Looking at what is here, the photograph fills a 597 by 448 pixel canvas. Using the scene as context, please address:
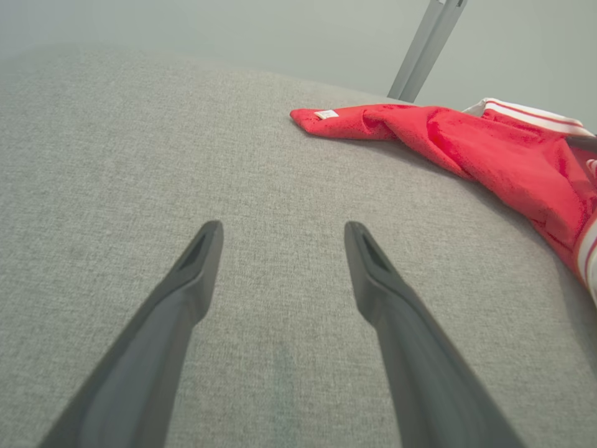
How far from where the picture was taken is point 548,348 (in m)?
0.195

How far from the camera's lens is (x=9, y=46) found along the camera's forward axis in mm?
581

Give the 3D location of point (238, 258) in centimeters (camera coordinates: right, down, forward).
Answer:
(-3.5, 2.0, 17.6)

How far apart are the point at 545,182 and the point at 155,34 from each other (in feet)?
2.319

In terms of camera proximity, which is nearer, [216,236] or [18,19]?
[216,236]

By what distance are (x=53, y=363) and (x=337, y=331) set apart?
0.441 ft

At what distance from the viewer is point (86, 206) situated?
0.172 metres

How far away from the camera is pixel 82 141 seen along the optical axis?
0.679 feet

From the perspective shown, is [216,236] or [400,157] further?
[400,157]

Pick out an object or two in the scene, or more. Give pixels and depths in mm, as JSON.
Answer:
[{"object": "garment", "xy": [485, 150], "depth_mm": 282}]

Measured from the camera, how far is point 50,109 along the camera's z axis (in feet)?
0.739

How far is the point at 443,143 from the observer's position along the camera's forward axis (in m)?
0.288

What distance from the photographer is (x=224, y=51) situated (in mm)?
629

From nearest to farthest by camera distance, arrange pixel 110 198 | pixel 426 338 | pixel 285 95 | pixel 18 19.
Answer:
pixel 426 338 → pixel 110 198 → pixel 285 95 → pixel 18 19

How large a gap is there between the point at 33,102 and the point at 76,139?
0.243 feet

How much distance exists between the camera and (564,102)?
0.764 metres

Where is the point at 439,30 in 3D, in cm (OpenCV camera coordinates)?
(29.6, -40.5, 63.3)

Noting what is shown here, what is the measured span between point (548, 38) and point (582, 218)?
2.137 feet
